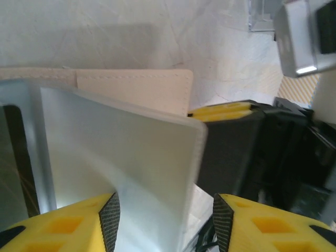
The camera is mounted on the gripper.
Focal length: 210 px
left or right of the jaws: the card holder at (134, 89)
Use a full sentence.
Measured against the claw, the card holder at (134, 89) lies left.

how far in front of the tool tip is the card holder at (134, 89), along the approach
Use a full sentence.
The approach-axis offset between the TCP and the card holder at (134, 89) is 2.0 in.

